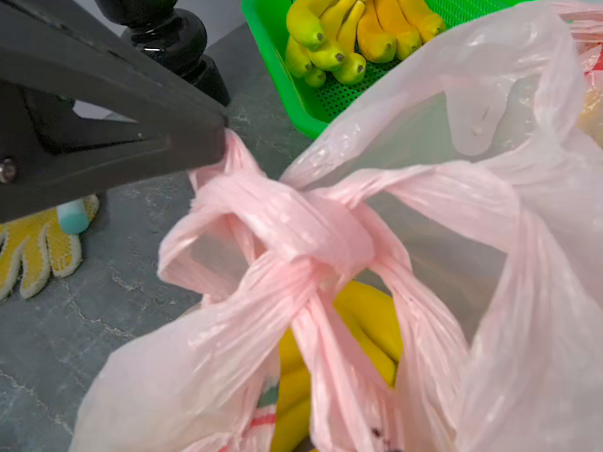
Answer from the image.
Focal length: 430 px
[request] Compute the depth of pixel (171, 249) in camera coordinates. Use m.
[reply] Depth: 0.135 meters.
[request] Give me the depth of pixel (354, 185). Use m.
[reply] Around 0.108 meters.
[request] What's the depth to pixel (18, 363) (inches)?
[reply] Maybe 16.3 inches.
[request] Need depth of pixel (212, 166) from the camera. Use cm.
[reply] Approximately 12.6 centimeters.
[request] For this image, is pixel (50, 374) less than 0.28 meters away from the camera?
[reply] no
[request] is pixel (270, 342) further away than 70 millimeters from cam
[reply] yes
